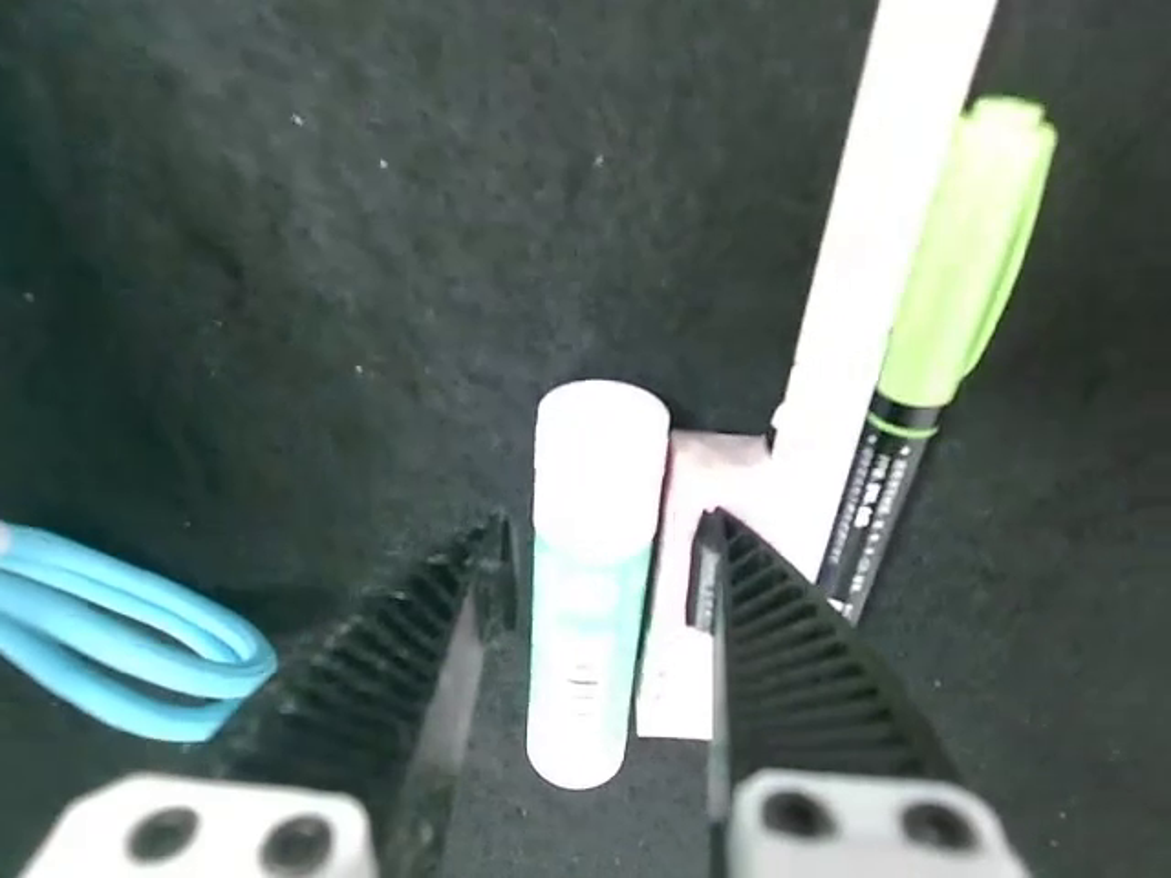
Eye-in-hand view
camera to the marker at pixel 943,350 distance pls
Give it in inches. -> 4.6 inches
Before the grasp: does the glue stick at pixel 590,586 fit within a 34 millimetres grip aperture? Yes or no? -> Yes
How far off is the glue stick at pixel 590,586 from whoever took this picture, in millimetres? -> 137 millimetres
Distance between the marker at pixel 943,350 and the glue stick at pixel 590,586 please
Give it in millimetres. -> 65 millimetres
